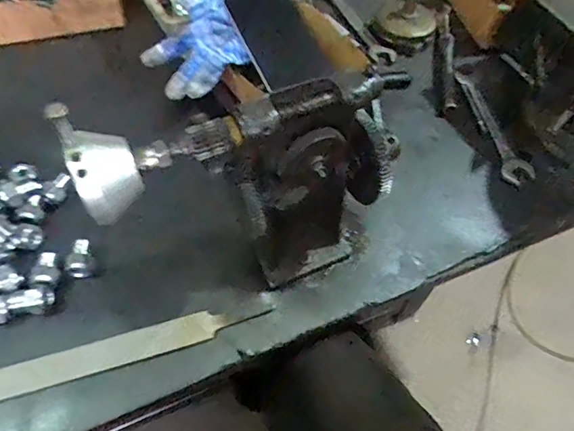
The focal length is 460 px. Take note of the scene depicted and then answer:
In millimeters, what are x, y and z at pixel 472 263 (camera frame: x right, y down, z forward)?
(177, 45, 436)

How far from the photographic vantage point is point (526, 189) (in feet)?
1.560

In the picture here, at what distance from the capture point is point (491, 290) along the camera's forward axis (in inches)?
38.55

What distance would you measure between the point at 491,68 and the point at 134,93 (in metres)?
0.455

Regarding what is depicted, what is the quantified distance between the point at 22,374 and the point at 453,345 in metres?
0.887

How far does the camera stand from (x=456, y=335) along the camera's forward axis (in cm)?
100.9

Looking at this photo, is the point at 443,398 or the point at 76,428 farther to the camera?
the point at 443,398

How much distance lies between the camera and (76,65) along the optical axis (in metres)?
0.568

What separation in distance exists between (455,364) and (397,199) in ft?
2.302

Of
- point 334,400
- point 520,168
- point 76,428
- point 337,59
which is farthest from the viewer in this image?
point 337,59

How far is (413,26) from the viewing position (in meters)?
0.556

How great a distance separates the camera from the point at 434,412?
3.300 feet

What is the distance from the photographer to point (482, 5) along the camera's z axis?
574 mm

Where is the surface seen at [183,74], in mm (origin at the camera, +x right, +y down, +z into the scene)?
(-110, -149, 486)

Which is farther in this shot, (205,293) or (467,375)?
(467,375)

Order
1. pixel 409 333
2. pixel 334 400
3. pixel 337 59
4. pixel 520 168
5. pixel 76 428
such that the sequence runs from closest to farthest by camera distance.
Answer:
pixel 76 428
pixel 334 400
pixel 520 168
pixel 337 59
pixel 409 333

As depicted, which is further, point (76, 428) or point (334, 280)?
point (334, 280)

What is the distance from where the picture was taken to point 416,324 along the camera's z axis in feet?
3.277

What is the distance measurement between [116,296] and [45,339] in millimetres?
65

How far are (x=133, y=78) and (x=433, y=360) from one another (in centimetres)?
83.7

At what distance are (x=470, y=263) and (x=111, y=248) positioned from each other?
0.329 m

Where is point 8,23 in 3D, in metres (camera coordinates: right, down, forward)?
(-0.328, -0.226, 0.539)

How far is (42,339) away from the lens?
1.234ft
